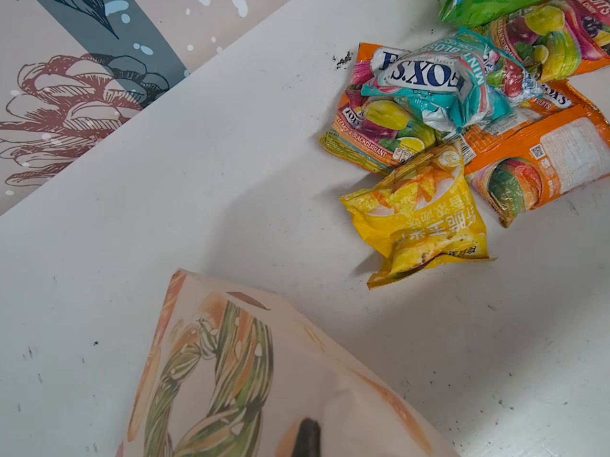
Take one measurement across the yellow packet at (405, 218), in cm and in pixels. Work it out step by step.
Real size ≈ 10.9 cm
Opposite edges: (359, 233), (473, 198)
Size in pixels = sqrt((473 - 359)^2 + (233 - 198)^2) = 119 px
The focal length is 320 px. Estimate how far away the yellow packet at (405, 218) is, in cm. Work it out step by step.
Distance from the camera = focal length * real size / size in pixels = 320 * 10.9 / 119 = 29.3 cm
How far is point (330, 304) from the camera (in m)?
0.352
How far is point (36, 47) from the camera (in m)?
0.381
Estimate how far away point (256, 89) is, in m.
0.446
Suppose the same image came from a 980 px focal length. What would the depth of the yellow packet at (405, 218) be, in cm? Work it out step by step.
Distance from the camera = focal length * real size / size in pixels = 980 * 10.9 / 119 = 89.8 cm
